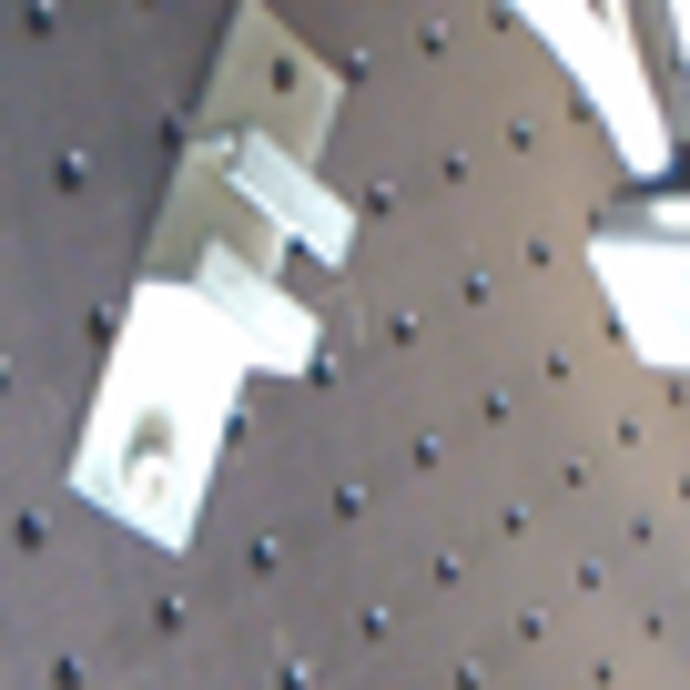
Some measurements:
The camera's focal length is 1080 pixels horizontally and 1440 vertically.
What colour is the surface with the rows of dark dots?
It is a greyish brown.

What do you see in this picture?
A blurry view shows a pale, angular bracket-like piece with two short projecting tabs on a brownish surface dotted with small holes, with white parts at the upper right edge.

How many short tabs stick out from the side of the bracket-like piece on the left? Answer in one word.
Two

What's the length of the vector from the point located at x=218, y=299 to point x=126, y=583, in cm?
roughly 5.4 cm

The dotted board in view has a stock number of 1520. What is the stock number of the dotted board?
It is 1520.

